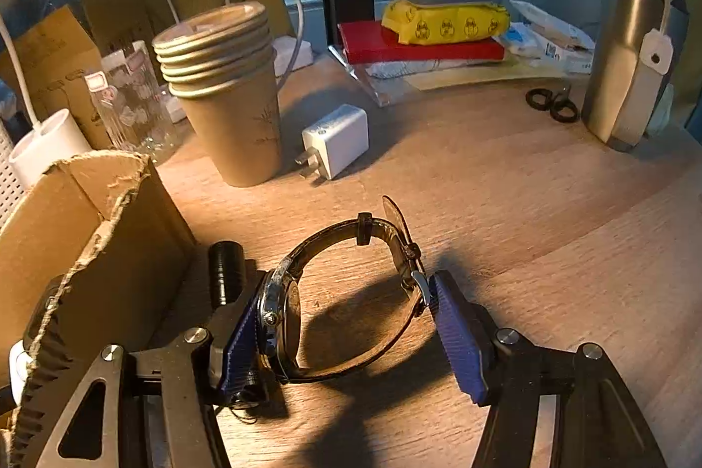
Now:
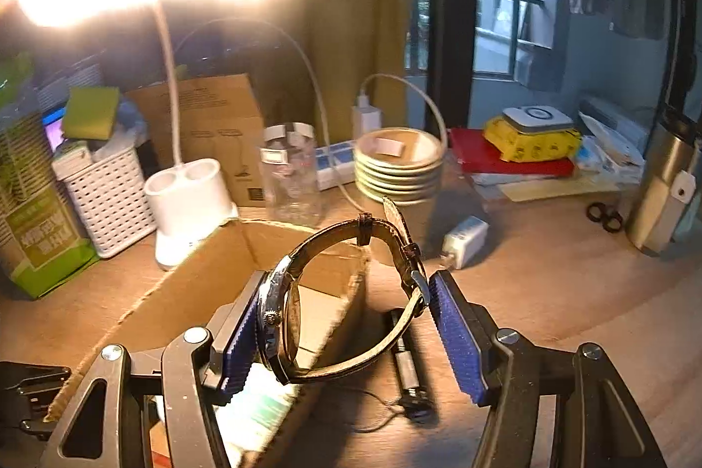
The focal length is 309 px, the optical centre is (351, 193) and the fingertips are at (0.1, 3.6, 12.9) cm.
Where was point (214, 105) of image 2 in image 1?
[55, 50]
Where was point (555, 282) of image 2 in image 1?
[485, 187]
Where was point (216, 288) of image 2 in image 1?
[54, 248]
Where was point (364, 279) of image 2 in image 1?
[151, 196]
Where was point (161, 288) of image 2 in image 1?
out of view
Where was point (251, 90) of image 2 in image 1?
[79, 20]
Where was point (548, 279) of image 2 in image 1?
[475, 184]
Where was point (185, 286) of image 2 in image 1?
[17, 249]
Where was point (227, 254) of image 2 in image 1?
[58, 205]
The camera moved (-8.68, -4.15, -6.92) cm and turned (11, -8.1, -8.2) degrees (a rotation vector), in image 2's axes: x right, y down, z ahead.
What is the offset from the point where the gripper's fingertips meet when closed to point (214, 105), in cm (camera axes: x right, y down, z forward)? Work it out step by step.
Match in image 1: (55, 50)
Lens distortion: too large to triangulate
Depth: about 29.0 cm
Right of the camera: about -14.2 cm
Down from the camera: about -9.1 cm
From the fingertips = (right, down, depth) - fingertips = (-14.2, -9.1, 29.0) - (0.1, 3.6, 12.9) = (-14.3, -12.7, 16.1) cm
Is that point where the fingertips would close? no
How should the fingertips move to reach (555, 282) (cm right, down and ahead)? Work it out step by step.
Match in image 1: (485, 187)
Lens distortion: too large to triangulate
Depth: about 24.5 cm
Right of the camera: about 20.0 cm
Down from the camera: about 8.7 cm
From the fingertips = (right, down, depth) - fingertips = (20.0, 8.7, 24.5) - (0.1, 3.6, 12.9) = (19.9, 5.1, 11.6) cm
Is that point where the fingertips would close? no
